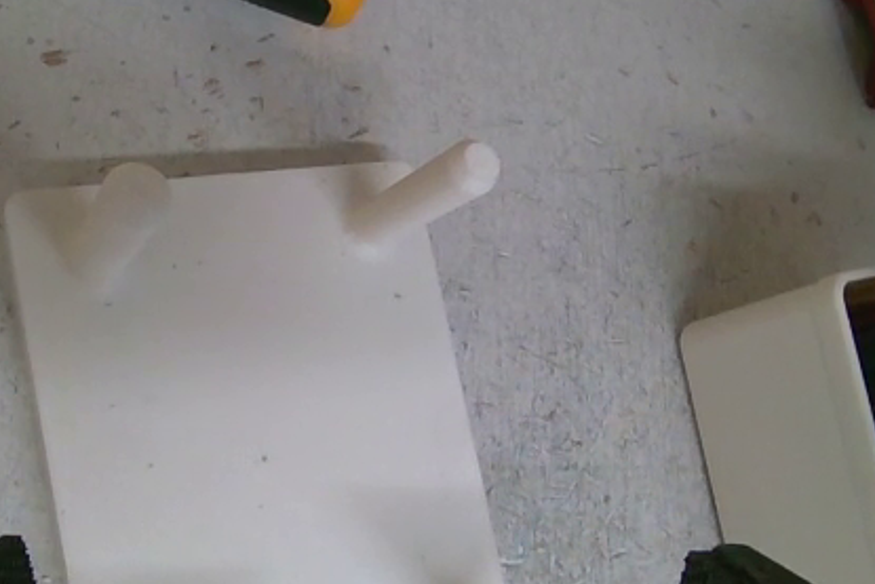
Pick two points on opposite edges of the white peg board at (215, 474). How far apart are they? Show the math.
Actual size ≈ 11.8 cm
Edges: (56, 502), (469, 430)
Size in pixels = sqrt((469 - 56)^2 + (502 - 430)^2) = 419 px
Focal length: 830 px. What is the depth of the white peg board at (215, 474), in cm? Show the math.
Distance from the camera = focal length * actual size / size in pixels = 830 * 11.8 / 419 = 23.4 cm
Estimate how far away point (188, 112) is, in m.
0.243
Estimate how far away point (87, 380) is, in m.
0.205
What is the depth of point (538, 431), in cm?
27.8
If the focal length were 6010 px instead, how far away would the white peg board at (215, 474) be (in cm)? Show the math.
Distance from the camera = focal length * actual size / size in pixels = 6010 * 11.8 / 419 = 169.3 cm
